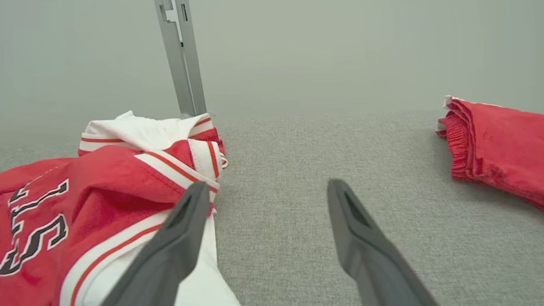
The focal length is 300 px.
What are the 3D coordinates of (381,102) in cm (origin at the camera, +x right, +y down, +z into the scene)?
(28.7, -13.0, 80.0)

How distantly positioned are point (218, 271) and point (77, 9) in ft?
2.52

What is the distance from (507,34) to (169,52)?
80.9 centimetres

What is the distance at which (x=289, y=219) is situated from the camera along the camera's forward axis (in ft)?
0.82

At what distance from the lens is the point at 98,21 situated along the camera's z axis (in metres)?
0.69

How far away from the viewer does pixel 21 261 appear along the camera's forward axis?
0.670ft

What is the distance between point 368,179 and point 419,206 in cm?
5.2

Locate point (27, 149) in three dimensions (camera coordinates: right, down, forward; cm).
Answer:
(-33.5, -0.5, 38.2)

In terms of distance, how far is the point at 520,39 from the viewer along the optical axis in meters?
0.72

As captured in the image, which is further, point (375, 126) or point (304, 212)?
point (375, 126)

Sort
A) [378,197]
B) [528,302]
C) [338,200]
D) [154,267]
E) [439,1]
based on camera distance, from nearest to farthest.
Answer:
[154,267] → [338,200] → [528,302] → [378,197] → [439,1]

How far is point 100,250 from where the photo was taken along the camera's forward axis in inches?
6.80

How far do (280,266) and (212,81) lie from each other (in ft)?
2.10

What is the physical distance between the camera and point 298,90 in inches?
30.82

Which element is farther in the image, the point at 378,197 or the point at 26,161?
the point at 26,161

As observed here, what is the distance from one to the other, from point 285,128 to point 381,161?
137mm

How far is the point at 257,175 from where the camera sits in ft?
0.99

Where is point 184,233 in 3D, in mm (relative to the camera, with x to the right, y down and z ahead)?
(-25, 23, 81)

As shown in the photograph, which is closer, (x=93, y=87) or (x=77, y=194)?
(x=77, y=194)

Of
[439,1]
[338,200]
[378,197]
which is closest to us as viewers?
[338,200]

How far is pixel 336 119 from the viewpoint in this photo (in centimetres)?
43.5

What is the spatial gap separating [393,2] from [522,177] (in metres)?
0.56

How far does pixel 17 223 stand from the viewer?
220 mm
